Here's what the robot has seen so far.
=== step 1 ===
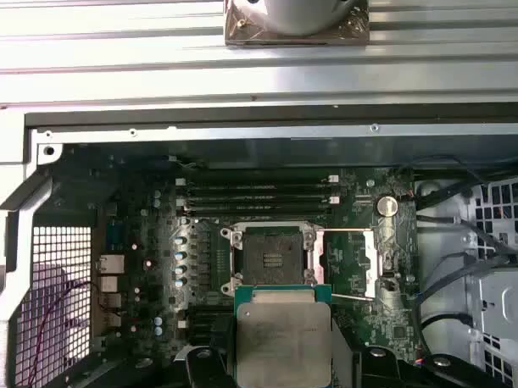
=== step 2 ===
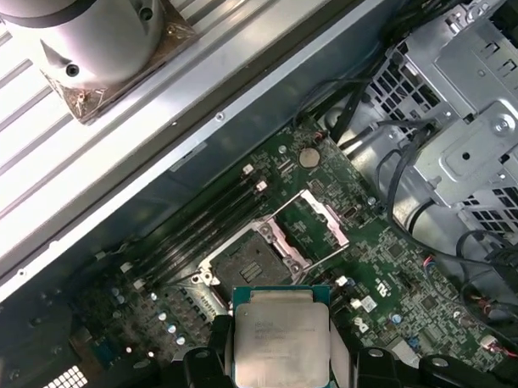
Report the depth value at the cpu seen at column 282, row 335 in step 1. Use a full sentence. The cpu seen at column 282, row 335 in step 1 has a depth from the camera of 0.153 m.
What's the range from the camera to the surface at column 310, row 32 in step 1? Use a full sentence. The surface at column 310, row 32 in step 1 lies at roughly 0.359 m from the camera.
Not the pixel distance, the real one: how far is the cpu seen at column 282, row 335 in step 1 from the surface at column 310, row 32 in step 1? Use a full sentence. In the real scene, the cpu seen at column 282, row 335 in step 1 and the surface at column 310, row 32 in step 1 are separated by 0.317 m, point to point.
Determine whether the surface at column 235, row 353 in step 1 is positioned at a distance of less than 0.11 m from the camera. No.
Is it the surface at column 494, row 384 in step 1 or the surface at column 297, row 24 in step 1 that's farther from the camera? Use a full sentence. Comparing how far the surface at column 494, row 384 in step 1 and the surface at column 297, row 24 in step 1 are from the camera, the farther is the surface at column 297, row 24 in step 1.
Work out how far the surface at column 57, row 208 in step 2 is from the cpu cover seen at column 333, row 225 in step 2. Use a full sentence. The distance separating the surface at column 57, row 208 in step 2 and the cpu cover seen at column 333, row 225 in step 2 is roughly 0.285 m.
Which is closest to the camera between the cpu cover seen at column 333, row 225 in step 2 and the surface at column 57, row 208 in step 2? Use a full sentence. Of the cpu cover seen at column 333, row 225 in step 2 and the surface at column 57, row 208 in step 2, nearest the camera position is the cpu cover seen at column 333, row 225 in step 2.
